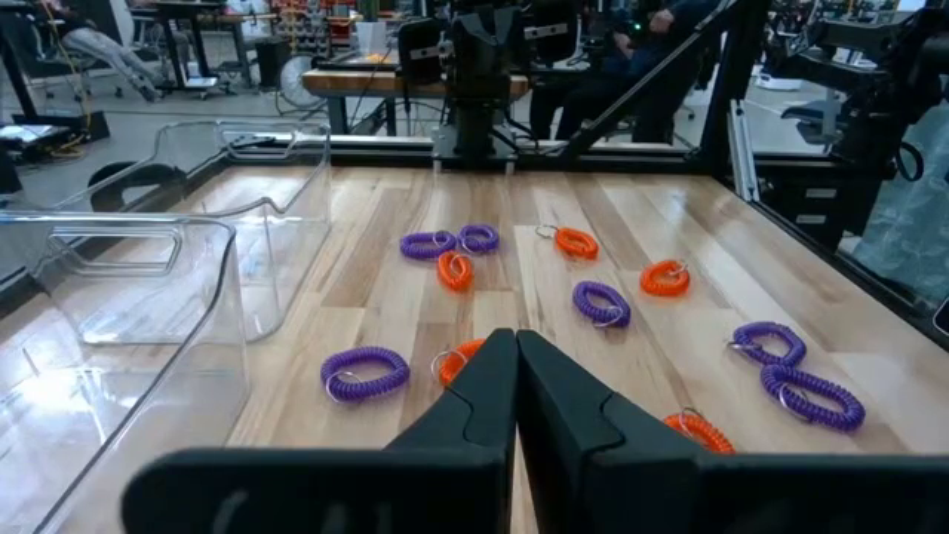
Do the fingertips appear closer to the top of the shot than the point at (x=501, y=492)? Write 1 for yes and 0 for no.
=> 1.
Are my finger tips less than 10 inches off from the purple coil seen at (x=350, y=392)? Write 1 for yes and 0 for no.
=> 1
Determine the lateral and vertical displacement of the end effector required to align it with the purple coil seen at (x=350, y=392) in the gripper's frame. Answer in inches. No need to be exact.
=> Left by 4 inches / down by 4 inches.
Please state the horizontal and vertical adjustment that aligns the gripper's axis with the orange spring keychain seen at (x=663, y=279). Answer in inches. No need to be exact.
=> Right by 6 inches / down by 4 inches.
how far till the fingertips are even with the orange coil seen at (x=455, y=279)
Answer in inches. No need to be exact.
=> About 11 inches.
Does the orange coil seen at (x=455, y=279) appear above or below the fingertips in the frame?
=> Above.
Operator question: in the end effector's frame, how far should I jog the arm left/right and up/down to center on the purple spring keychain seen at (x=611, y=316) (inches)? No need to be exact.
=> Right by 4 inches / down by 4 inches.
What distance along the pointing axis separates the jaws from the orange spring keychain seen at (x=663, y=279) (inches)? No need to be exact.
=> About 12 inches.
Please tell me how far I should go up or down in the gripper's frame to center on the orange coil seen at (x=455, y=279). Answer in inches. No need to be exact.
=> Down by 4 inches.
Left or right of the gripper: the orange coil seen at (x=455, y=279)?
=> Left.
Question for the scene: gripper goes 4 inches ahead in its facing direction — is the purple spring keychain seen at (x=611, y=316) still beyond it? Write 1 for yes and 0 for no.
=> 1
